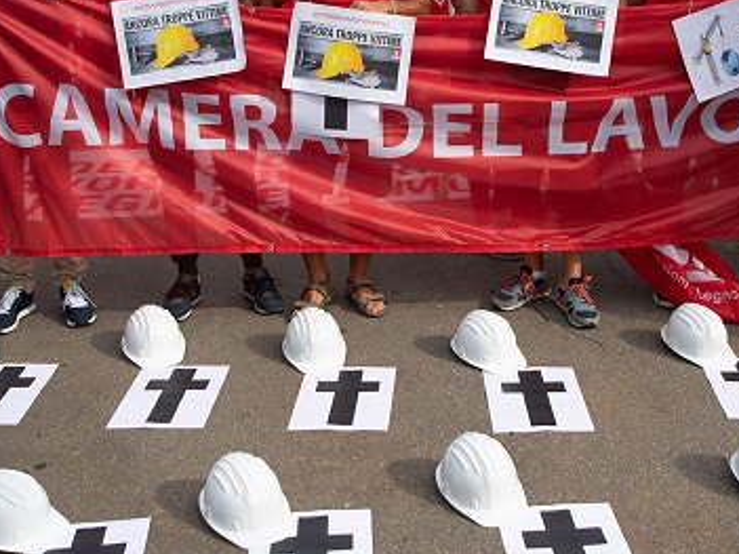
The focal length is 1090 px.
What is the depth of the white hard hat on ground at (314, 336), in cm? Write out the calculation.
Endpoints: (314, 307), (314, 374)
Real span: about 28.7 cm
Span in the image = 374 - 307 = 67 px
Distance = focal length * real span / span in the image = 1090 * 28.7 / 67 = 466.9 cm
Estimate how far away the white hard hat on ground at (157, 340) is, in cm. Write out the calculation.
Endpoints: (121, 339), (185, 339)
Real span: about 28.3 cm
Span in the image = 185 - 121 = 64 px
Distance = focal length * real span / span in the image = 1090 * 28.3 / 64 = 482.0 cm
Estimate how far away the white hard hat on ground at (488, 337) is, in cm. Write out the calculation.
Endpoints: (450, 346), (519, 346)
Real span: about 29.4 cm
Span in the image = 519 - 450 = 69 px
Distance = focal length * real span / span in the image = 1090 * 29.4 / 69 = 464.4 cm
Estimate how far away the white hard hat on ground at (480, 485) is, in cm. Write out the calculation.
Endpoints: (457, 436), (502, 526)
Real span: about 32.7 cm
Span in the image = sqrt((502 - 457)^2 + (526 - 436)^2) = 101 px
Distance = focal length * real span / span in the image = 1090 * 32.7 / 101 = 352.9 cm
